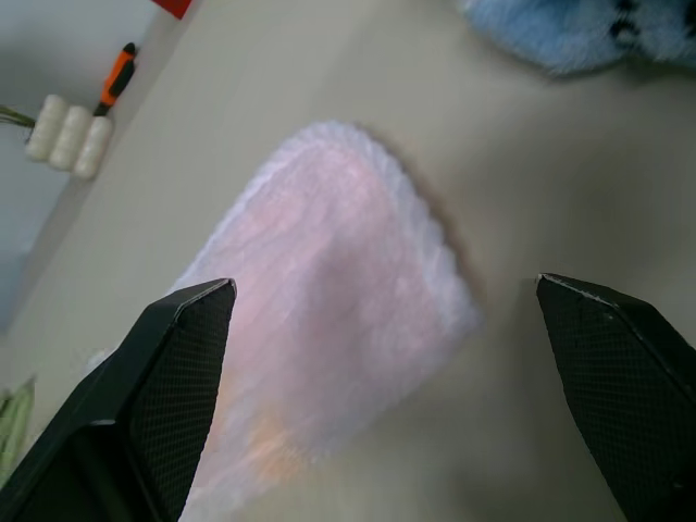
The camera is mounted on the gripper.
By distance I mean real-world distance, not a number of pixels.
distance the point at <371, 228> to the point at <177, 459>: 9.0 cm.
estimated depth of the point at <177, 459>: 6.8 cm.
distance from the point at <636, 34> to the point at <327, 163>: 10.2 cm.
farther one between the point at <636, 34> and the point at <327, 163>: The point at <327, 163>.
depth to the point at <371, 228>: 13.9 cm.
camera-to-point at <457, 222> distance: 11.7 cm.
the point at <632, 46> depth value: 9.5 cm.
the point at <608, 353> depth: 7.2 cm.
